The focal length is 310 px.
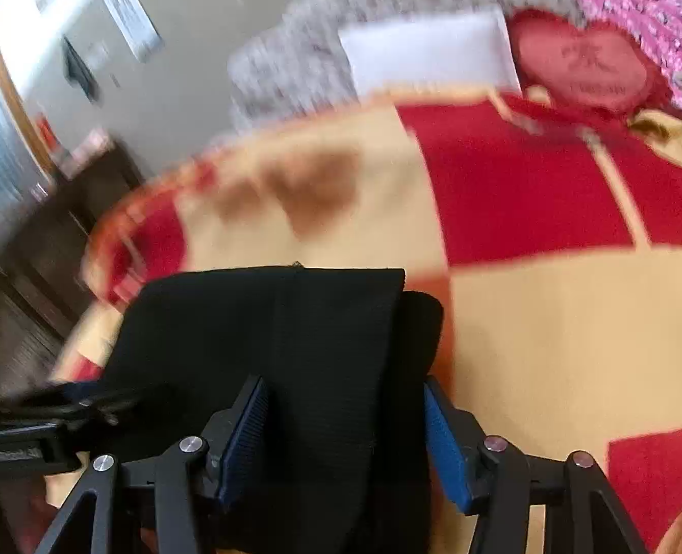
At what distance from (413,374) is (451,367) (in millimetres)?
43

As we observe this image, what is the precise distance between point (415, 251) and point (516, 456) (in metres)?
0.136

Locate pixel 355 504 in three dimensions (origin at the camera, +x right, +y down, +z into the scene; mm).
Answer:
(6, 79, 89)

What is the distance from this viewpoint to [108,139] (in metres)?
1.276

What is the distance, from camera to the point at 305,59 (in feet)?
2.382

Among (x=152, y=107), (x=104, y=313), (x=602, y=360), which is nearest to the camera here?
(x=602, y=360)

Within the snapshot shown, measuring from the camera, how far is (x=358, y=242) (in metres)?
0.208

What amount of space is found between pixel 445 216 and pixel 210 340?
153 mm

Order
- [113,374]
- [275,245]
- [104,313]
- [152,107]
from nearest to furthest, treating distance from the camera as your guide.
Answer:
[113,374]
[275,245]
[104,313]
[152,107]

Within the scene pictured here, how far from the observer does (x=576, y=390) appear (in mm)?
113

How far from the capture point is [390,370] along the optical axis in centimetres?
11.4

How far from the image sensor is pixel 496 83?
0.526 meters

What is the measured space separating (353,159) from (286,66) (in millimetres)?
746

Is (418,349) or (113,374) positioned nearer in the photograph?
(418,349)

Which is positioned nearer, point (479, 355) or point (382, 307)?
point (382, 307)

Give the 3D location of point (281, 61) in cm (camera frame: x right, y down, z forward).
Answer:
(-16.7, -62.8, 74.3)

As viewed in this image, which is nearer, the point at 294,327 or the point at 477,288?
the point at 294,327

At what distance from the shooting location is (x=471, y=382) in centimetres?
13.9

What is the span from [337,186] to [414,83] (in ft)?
1.649

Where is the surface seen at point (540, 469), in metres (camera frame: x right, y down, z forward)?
(0.057, 0.053, 0.063)

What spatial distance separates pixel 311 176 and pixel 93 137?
6.369ft

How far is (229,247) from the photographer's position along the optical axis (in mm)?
271

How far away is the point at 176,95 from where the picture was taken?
1118 millimetres
